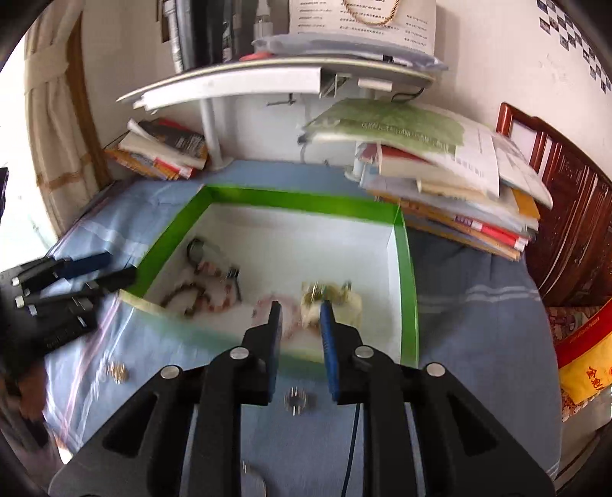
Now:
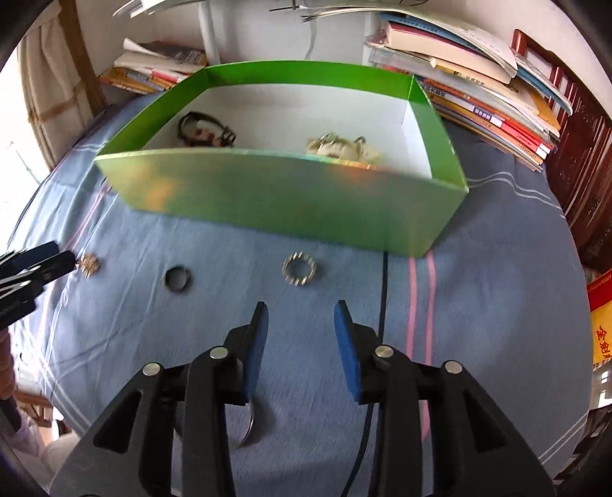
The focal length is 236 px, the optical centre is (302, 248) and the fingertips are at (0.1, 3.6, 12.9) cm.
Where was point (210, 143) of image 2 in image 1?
[217, 278]
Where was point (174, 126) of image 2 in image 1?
[183, 251]
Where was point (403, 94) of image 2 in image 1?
[389, 221]
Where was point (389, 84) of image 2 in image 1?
[376, 214]
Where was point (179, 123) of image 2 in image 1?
[187, 249]
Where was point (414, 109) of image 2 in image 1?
[397, 238]
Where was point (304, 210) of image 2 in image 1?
[298, 359]
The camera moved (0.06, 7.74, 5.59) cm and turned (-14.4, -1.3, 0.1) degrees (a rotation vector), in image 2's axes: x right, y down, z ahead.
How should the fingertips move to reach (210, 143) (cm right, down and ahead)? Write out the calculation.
In image 1: (217, 278)
Lens distortion: too large to triangulate
Estimated depth ≈ 21.1 cm
Right of the camera ≈ -9.4 cm
Down from the camera ≈ -10.7 cm
From the fingertips = (right, down, depth) − fingertips = (-9.4, -10.7, 21.1) − (0.1, 3.6, 12.9) = (-9.5, -14.3, 8.2) cm
Between the fingers? no
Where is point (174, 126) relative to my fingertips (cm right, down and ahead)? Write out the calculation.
In image 1: (183, 251)
Lens distortion: too large to triangulate
Estimated depth ≈ 22.5 cm
Right of the camera ≈ -15.3 cm
Down from the camera ≈ -14.7 cm
From the fingertips = (right, down, depth) − fingertips = (-15.3, -14.7, 22.5) − (0.1, 3.6, 12.9) = (-15.4, -18.3, 9.6) cm
Between the fingers? no
